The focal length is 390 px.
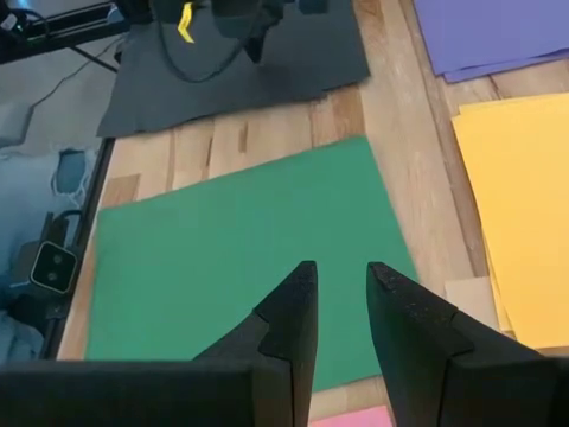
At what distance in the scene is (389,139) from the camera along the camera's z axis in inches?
15.60

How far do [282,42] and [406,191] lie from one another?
287 millimetres

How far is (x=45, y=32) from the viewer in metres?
0.666

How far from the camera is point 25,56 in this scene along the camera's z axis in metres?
0.673

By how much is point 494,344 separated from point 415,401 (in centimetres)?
2.1

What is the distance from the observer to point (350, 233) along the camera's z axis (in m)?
0.355

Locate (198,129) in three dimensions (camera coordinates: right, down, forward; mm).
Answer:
(-104, -102, 482)

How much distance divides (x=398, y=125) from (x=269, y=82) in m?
0.177

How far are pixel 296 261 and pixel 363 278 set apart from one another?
0.063m

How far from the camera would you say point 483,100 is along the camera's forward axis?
0.387 m

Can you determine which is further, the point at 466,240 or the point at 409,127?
the point at 409,127

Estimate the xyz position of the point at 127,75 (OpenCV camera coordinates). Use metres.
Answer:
(-0.228, -0.202, 0.580)

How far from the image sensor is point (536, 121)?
1.168ft

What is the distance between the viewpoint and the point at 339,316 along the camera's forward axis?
32.1cm

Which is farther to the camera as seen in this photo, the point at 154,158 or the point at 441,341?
the point at 154,158

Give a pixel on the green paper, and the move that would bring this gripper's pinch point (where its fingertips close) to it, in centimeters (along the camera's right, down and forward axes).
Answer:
(240, 248), offset (-6.1, 1.5, 27.3)

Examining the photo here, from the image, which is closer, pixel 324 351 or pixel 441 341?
pixel 441 341

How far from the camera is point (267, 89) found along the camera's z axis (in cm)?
48.1
